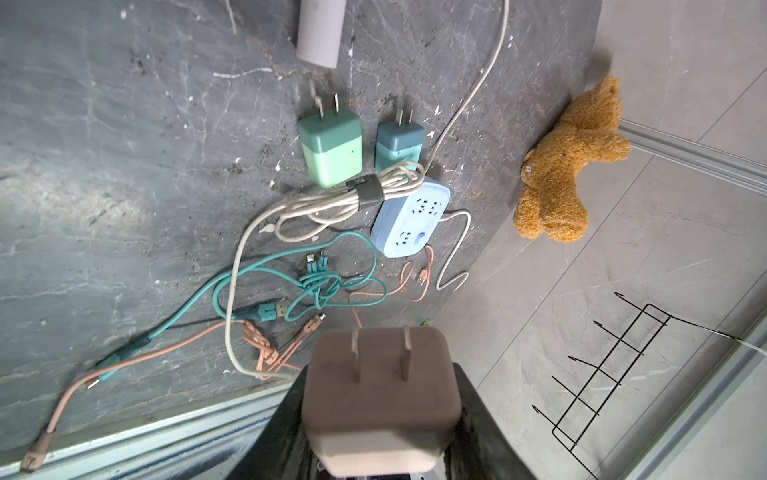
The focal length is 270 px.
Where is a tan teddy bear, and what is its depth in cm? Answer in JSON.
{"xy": [581, 141], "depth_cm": 49.4}
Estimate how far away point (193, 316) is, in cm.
21.7
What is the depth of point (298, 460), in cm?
7.5
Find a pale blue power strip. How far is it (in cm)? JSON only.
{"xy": [408, 217], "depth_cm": 30.3}
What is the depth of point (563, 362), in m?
0.627
